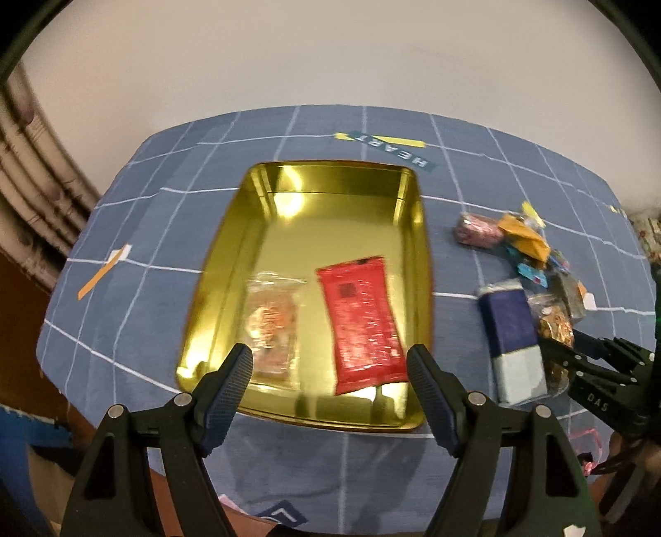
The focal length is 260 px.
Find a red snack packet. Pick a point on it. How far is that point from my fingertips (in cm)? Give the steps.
Where the fingertips would meet: pixel (328, 347), depth ≈ 13.1 cm
Red snack packet: pixel (368, 347), depth ≈ 18.8 cm
Ahead = object depth − fingertip depth = 18.8 − 13.1 = 5.7 cm
Right of the fingertips ≈ 3.0 cm
Down from the fingertips ≈ 1.6 cm
Distance = √(ahead² + right² + down²) = √(5.7² + 3.0² + 1.6²) = 6.6 cm
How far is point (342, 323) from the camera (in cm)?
19.7
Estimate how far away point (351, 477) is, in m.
0.152
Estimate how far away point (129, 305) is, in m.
0.225
